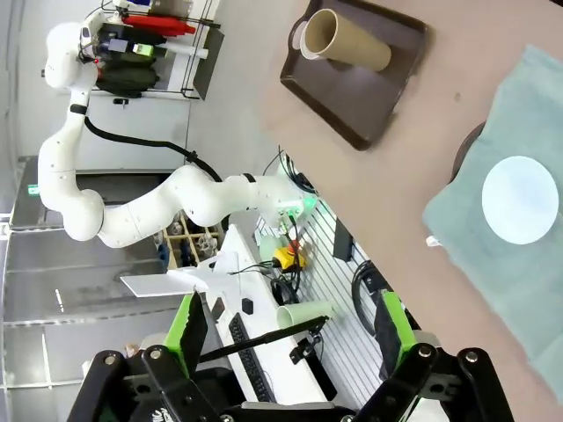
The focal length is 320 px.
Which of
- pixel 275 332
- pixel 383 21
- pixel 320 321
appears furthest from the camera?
pixel 320 321

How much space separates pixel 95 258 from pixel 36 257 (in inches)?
27.55

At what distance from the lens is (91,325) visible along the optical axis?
2463 mm

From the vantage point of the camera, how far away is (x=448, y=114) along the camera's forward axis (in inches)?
18.37

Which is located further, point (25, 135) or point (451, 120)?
point (25, 135)

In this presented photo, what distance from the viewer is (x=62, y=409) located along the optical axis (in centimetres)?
172.2

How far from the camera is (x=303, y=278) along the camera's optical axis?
106.7 centimetres

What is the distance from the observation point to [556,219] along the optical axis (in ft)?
1.053

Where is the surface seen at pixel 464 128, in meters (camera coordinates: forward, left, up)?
(0.446, -0.287, 0.144)

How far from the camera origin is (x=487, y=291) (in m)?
0.402

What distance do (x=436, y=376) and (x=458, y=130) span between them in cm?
47.7

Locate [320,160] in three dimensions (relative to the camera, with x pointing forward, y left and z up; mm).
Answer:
(744, -83, 136)

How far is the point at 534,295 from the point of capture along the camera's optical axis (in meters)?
0.345

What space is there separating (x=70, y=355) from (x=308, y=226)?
8.191 feet

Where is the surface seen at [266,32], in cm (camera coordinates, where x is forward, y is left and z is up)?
(257.9, 17.9, 169.0)

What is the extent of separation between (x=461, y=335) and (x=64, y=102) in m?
4.913

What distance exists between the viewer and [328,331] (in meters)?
0.962

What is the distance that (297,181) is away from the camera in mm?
1002

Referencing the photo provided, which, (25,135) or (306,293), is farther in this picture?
(25,135)

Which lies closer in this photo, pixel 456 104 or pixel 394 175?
pixel 456 104

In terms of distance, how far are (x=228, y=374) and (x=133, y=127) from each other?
12.640 ft

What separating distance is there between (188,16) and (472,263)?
4398 mm

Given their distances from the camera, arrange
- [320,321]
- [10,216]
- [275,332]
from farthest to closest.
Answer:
[10,216], [320,321], [275,332]
